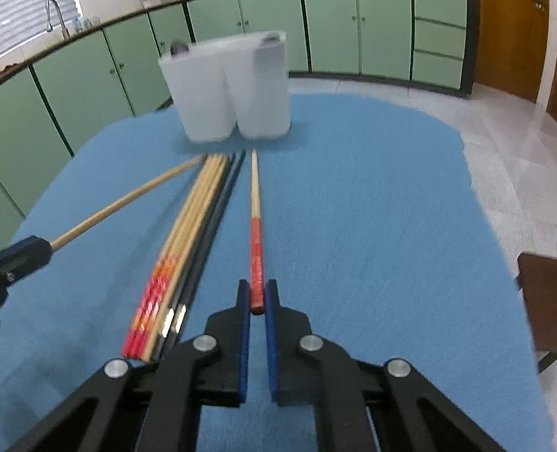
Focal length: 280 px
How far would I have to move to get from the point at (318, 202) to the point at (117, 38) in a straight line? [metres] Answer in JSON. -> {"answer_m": 1.73}
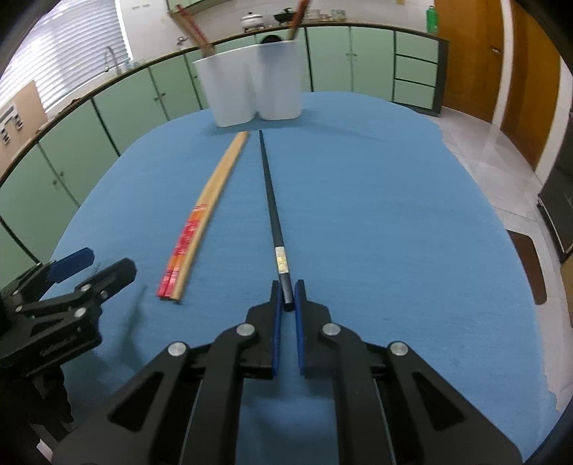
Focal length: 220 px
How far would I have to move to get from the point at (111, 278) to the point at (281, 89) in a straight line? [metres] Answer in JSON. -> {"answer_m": 0.30}
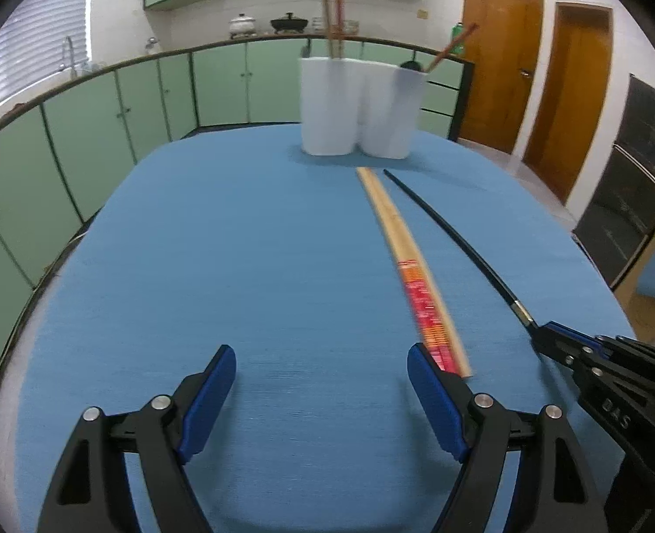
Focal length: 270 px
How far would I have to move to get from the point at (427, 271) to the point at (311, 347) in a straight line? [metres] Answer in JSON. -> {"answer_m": 0.10}
